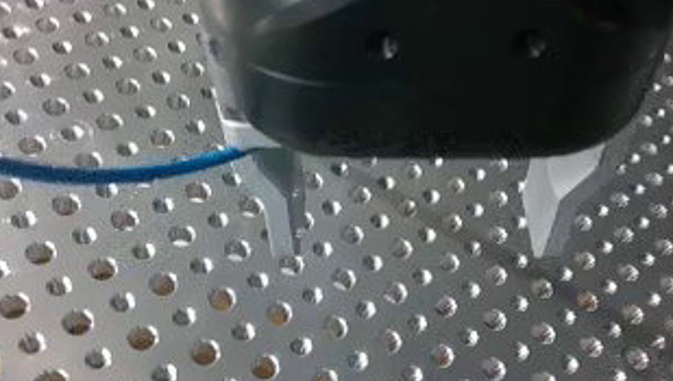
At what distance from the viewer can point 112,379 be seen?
203mm

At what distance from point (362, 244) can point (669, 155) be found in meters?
0.18

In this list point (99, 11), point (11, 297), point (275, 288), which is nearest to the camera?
point (11, 297)

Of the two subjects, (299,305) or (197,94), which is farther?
(197,94)

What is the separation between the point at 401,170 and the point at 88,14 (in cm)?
14.8

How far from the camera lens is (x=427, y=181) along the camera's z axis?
27.9 cm

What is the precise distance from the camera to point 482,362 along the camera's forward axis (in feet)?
0.77

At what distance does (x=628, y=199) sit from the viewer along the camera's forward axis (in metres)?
0.30

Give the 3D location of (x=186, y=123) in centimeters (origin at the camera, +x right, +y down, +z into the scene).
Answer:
(-5.9, -2.7, 26.6)

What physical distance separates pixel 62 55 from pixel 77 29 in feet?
0.05

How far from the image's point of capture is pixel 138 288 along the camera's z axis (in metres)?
0.22

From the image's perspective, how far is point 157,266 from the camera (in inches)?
8.96

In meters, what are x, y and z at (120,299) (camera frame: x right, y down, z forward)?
(-0.070, 0.036, 0.220)

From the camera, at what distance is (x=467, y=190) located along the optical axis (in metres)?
0.28

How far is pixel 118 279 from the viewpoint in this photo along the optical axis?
22.2cm

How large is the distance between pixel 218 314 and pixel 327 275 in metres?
0.04

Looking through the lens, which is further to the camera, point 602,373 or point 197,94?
point 197,94

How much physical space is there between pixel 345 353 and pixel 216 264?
0.178ft

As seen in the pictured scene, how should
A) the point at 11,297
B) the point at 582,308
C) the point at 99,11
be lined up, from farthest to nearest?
1. the point at 99,11
2. the point at 582,308
3. the point at 11,297

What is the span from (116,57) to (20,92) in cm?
4.0

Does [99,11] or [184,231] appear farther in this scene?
[99,11]

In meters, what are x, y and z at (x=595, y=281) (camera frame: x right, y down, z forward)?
(0.107, 0.038, 0.270)

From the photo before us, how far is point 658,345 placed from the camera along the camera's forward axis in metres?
0.26
